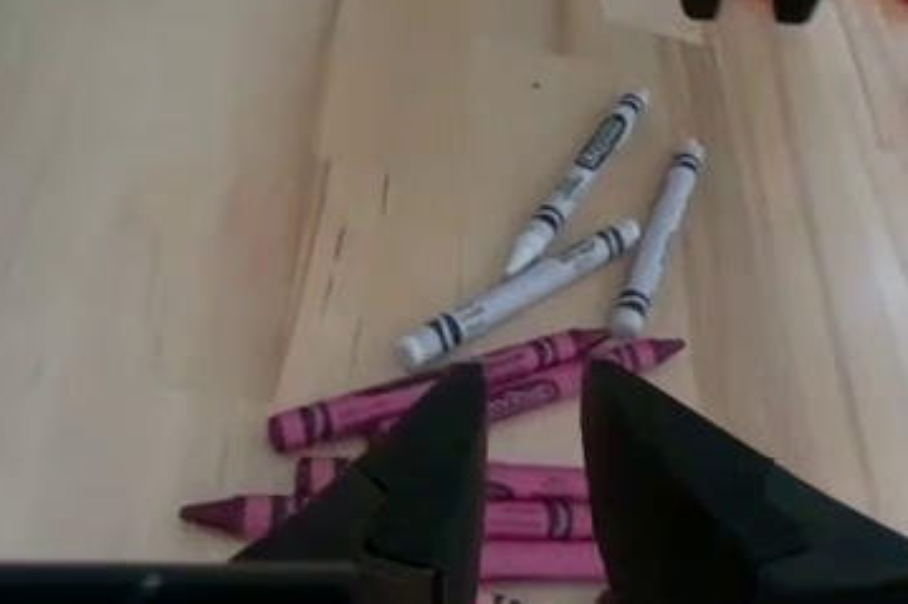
In this picture, the magenta crayons seen at (365, 410) is left of the gripper or right?
Answer:
I'd say left.
Please report the distance between the lens and the magenta crayons seen at (365, 410). Answer in millimetres. No need to be exact.
Answer:
Close to 183 mm.
quick one: wrist camera frame, up or down for the fingers to point at the magenta crayons seen at (365, 410)
Answer:
It has to go down to point at the magenta crayons seen at (365, 410).
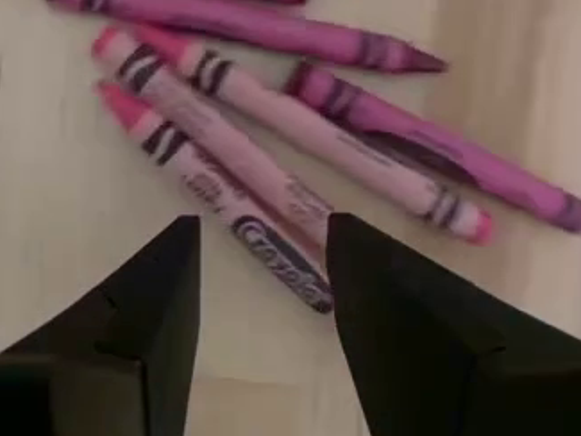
Please report the distance between the lens and the crayons seen at (256, 95). Answer in millimetres. No need to be exact.
Answer:
Close to 130 mm.
quick one: wrist camera frame, up or down for the fingers to point at the crayons seen at (256, 95)
Answer:
It has to go up to point at the crayons seen at (256, 95).
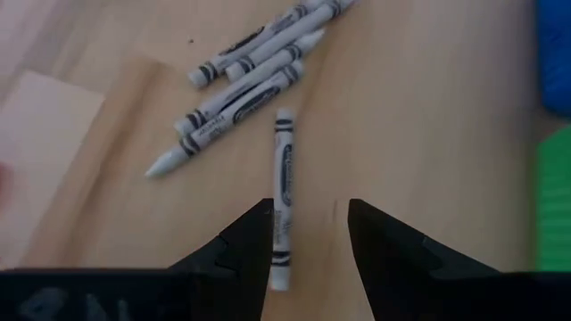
Please report the distance between the lens and the silver-grey crayon seen at (283, 196). Answer in millimetres. No need to be exact.
Answer:
Close to 134 mm.
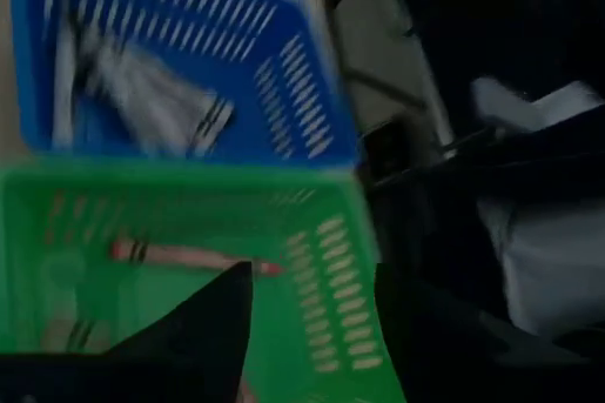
Please report the distance between the lens and the slotted green plastic tray seen at (333, 295). Answer in millimetres. No need to be exact.
Answer:
Close to 202 mm.
